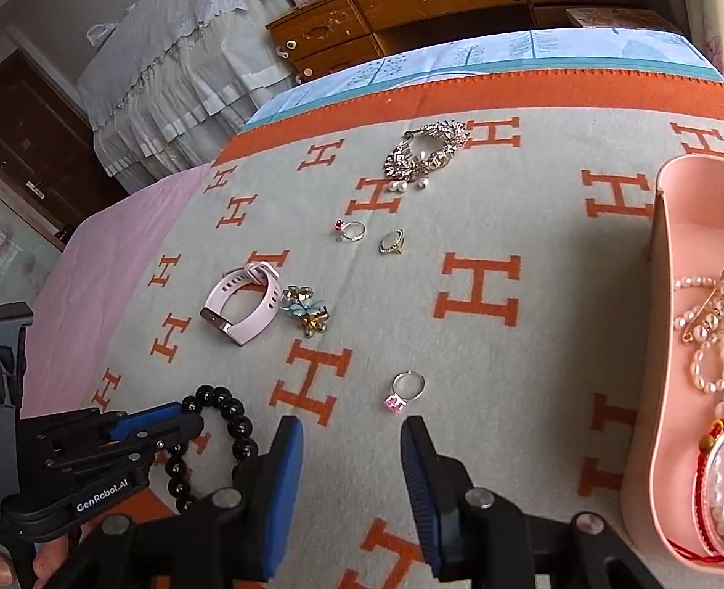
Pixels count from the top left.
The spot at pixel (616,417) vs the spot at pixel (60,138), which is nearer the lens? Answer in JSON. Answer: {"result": "spot at pixel (616,417)"}
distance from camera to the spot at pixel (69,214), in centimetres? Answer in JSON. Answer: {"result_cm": 242.8}
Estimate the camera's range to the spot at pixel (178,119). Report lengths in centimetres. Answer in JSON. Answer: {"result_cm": 139.9}
